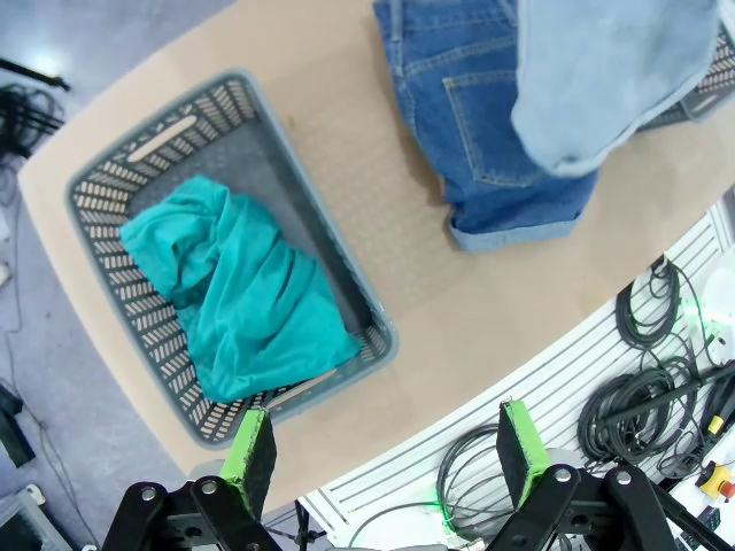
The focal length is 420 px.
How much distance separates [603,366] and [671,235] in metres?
0.28

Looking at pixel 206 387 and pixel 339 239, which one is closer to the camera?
pixel 339 239

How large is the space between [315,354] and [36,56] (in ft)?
5.92

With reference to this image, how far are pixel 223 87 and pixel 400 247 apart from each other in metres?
0.26

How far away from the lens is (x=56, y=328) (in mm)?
1244

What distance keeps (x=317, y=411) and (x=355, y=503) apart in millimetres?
277

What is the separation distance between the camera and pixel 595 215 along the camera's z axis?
19.70 inches

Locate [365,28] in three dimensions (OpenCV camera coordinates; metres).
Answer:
(-0.001, -0.307, 0.455)

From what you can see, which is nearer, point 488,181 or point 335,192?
point 488,181

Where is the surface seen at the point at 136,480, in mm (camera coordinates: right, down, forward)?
(-888, 785, 1312)

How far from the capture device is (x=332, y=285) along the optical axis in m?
0.48

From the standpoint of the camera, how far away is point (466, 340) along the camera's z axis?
1.647ft

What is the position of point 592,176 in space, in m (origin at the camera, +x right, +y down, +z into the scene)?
(0.263, -0.117, 0.430)

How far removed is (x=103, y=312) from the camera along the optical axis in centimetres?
46.1

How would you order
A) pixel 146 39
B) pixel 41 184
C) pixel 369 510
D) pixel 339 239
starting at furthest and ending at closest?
pixel 146 39, pixel 369 510, pixel 41 184, pixel 339 239

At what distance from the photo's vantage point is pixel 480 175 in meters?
0.40

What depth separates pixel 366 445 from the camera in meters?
0.51

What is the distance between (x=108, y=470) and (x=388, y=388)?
4.756ft

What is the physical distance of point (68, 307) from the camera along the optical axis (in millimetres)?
1243

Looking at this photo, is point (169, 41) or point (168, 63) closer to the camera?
point (168, 63)

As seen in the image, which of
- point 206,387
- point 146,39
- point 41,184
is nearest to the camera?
point 206,387

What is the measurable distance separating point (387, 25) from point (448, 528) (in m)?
0.77

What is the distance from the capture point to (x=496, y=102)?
394 mm
